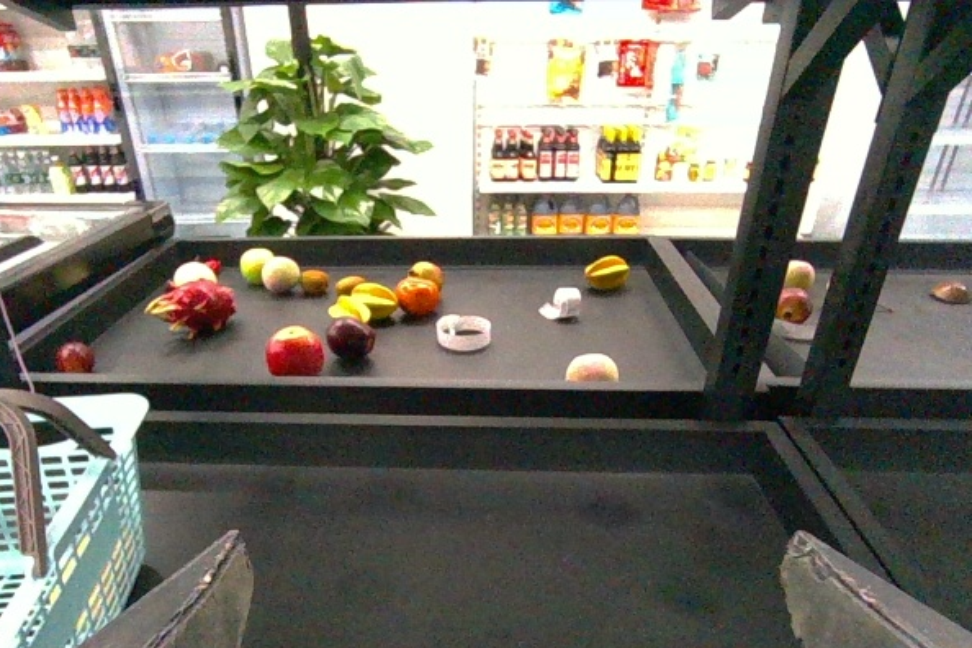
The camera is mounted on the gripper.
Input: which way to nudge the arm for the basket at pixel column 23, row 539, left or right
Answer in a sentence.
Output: To grasp the basket at pixel column 23, row 539, the jaws have to slide left.
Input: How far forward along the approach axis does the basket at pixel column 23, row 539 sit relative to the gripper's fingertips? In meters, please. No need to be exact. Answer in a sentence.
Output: Measured along the approach axis, the fingertips are short of the basket at pixel column 23, row 539 by 0.25 m.
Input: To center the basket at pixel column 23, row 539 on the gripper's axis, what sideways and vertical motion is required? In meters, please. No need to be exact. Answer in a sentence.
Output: In the end effector's frame, pointing the fingers straight at the basket at pixel column 23, row 539 calls for a shift of 0.29 m left and 0.23 m down.
